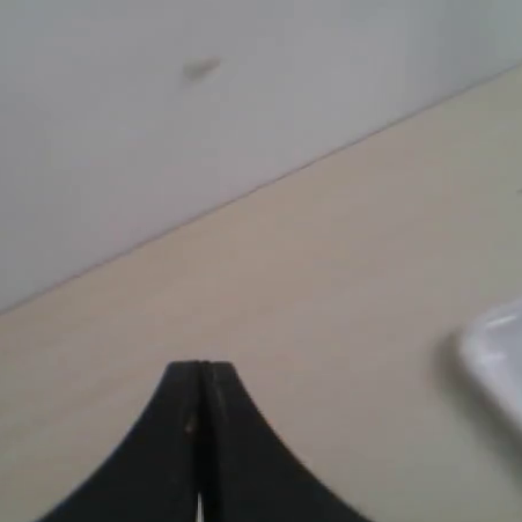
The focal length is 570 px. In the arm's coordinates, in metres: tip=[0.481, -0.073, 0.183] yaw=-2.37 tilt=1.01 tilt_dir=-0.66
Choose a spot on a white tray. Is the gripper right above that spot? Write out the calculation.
White tray: at (516, 347)
Where the gripper would land: below the image
Error right in the image ~ 0.134 m
Error up in the image ~ 0.104 m
Image right, in the arm's axes = (cos(yaw), sin(yaw)) = (cos(-2.37), sin(-2.37)) = (-0.717, -0.697)
Image up, in the arm's axes = (-sin(yaw), cos(yaw)) = (0.697, -0.717)
Move = error right * image right + error up * image up = 0.134 * (-0.717, -0.697) + 0.104 * (0.697, -0.717) = (-0.024, -0.168) m
New position = tip + move = (0.481, -0.073) + (-0.024, -0.168) = (0.457, -0.241) m
Length of the move = sqrt((-0.024)**2 + (-0.168)**2) = 0.170 m
Lined up (within 0.02 m)? 0.170 >= 0.02, so no
